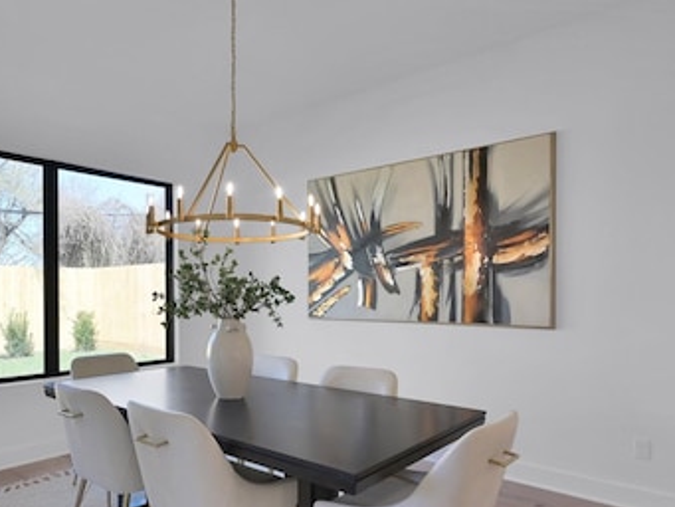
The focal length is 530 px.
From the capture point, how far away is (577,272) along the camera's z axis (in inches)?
132

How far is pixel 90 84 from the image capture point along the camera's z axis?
388 centimetres

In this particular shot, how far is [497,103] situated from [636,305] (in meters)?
1.46

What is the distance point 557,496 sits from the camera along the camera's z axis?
3235 mm

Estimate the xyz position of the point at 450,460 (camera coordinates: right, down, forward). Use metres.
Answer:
(0.31, 0.60, 1.54)

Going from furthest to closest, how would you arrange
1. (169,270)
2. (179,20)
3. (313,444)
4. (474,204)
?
(169,270)
(474,204)
(179,20)
(313,444)

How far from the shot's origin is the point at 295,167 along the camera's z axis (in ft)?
15.2

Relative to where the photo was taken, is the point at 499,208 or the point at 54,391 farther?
the point at 499,208

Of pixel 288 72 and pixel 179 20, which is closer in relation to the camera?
pixel 179 20

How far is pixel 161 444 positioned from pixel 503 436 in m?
1.10

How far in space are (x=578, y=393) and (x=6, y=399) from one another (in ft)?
12.0

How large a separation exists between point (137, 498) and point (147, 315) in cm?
190

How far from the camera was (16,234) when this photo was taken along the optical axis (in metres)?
3.46

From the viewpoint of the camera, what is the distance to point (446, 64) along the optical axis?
386 cm

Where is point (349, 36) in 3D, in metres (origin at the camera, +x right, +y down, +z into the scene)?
(0.04, -1.32, 3.42)

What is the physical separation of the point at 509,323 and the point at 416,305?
64 cm

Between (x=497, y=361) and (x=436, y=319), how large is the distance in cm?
47

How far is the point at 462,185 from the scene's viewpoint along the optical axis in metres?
3.70

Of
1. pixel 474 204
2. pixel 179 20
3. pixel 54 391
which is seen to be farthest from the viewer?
pixel 474 204

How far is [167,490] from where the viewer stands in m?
1.75

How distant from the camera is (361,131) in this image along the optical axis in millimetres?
4251

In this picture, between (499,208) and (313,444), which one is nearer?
(313,444)

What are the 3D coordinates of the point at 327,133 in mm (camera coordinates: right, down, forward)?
(-119, -963, 4449)
